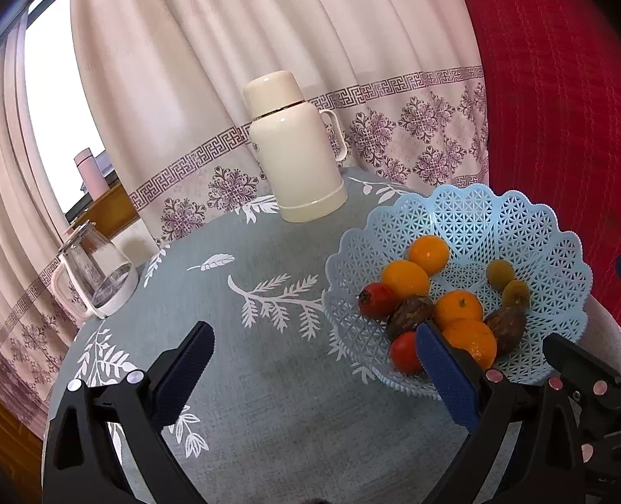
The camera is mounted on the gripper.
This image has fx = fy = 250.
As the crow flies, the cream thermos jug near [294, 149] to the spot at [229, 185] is 298 mm.
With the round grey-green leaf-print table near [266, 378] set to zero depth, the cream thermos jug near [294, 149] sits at 159 mm.
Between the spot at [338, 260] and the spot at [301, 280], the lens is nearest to the spot at [338, 260].
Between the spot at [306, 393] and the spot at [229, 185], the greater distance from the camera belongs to the spot at [229, 185].
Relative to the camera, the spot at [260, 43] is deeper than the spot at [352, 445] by 318 mm.
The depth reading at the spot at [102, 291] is 410 mm.
